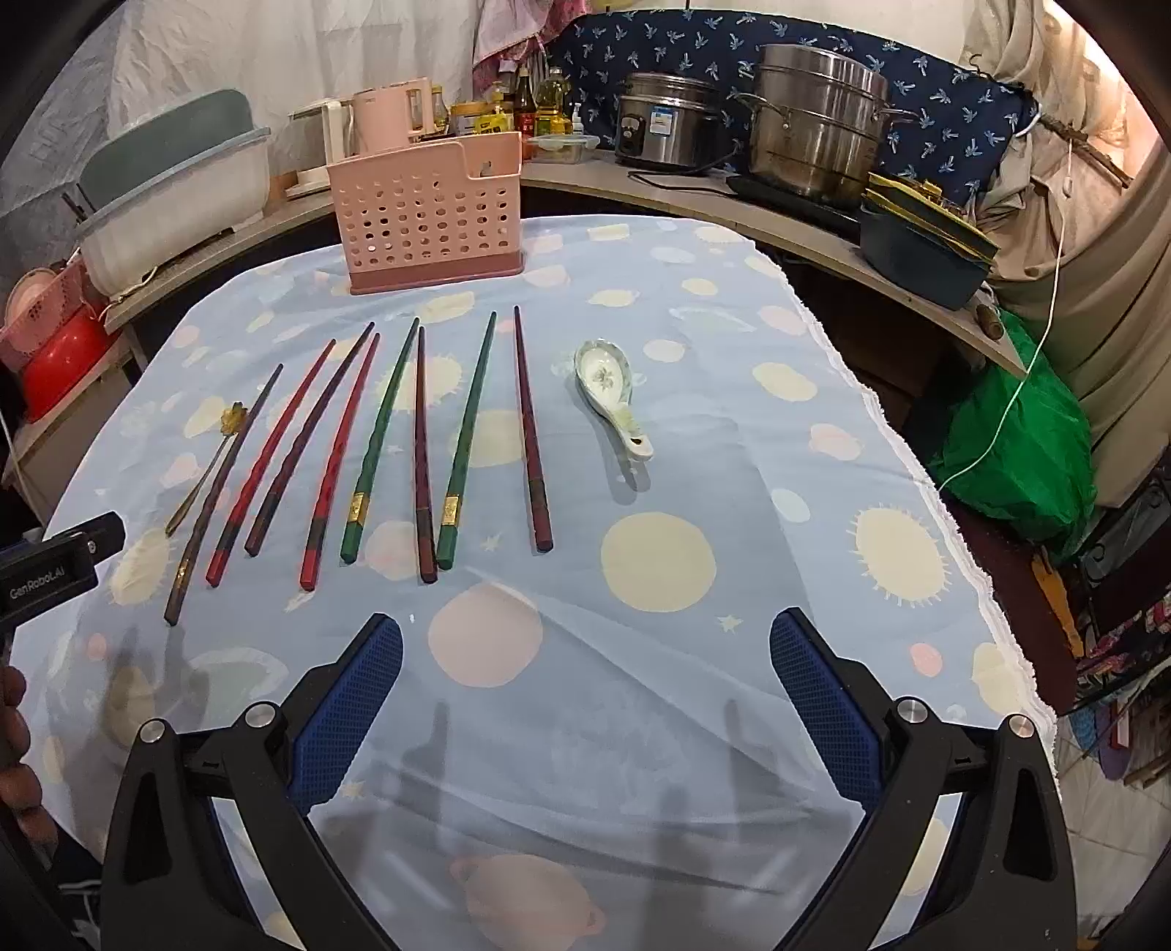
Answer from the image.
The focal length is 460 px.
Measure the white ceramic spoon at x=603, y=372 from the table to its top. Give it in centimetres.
2.0

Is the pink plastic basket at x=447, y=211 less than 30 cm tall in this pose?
yes

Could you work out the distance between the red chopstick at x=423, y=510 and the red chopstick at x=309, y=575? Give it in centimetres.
6.8

